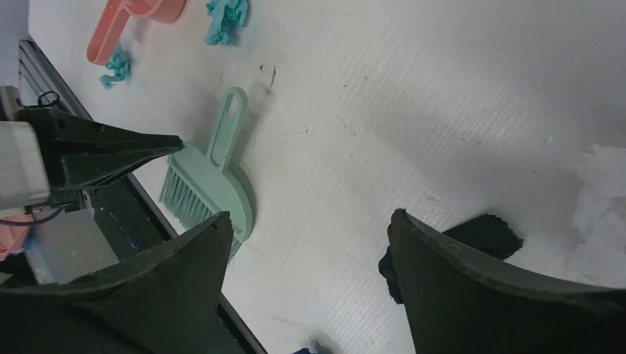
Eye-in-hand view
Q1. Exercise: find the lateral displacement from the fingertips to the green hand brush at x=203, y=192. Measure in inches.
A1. 4.2 in to the left

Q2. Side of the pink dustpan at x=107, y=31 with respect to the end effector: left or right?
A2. left

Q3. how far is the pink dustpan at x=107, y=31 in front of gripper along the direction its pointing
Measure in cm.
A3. 26.3 cm

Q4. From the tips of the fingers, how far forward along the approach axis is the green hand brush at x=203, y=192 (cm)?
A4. 11.2 cm

